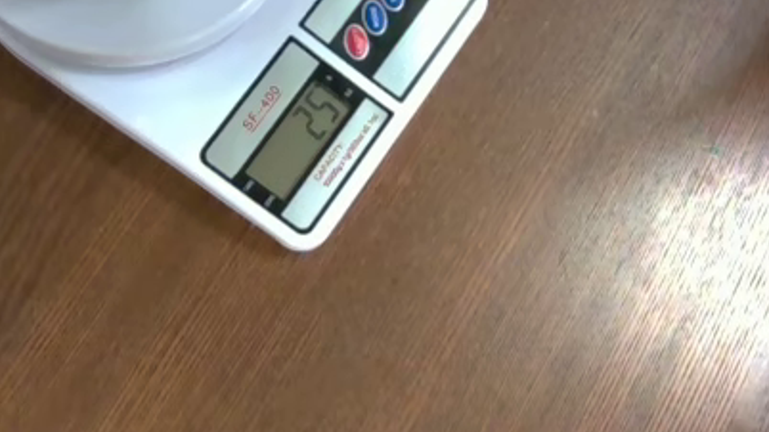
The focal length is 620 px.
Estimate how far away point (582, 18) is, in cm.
30.2
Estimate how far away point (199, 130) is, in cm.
25.7
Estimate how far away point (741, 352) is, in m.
0.28
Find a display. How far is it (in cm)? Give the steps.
Location: (316, 117)
Opposite edges: (265, 185), (334, 93)
Span in pixels = √((334 − 265)² + (185 − 93)²) = 115 px
True span ≈ 5.0 cm
Depth = focal length × true span ÷ span in pixels = 620 × 5.0 ÷ 115 = 27.0 cm
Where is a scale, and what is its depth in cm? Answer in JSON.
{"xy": [261, 60], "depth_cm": 26.3}
